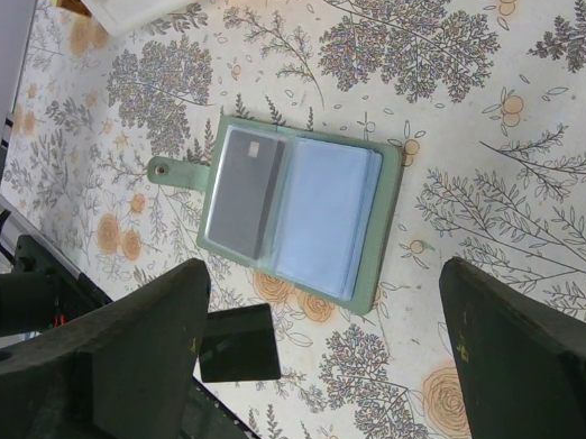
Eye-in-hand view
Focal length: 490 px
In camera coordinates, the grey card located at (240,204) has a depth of 35.4 centimetres.
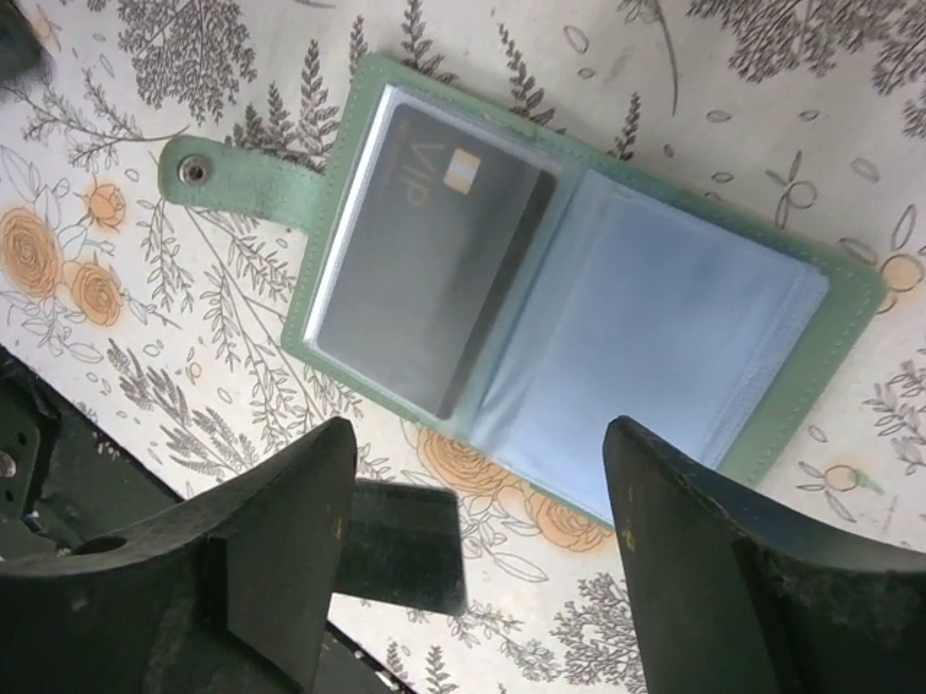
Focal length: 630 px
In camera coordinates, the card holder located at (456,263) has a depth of 18.9 centimetres.
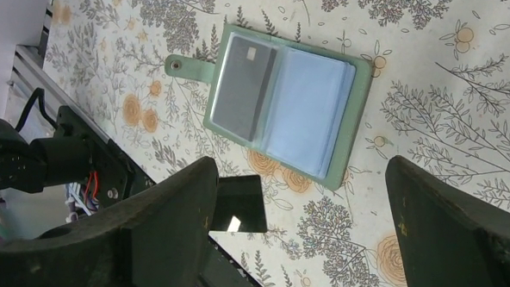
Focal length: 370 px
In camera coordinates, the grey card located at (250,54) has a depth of 33.5 centimetres.
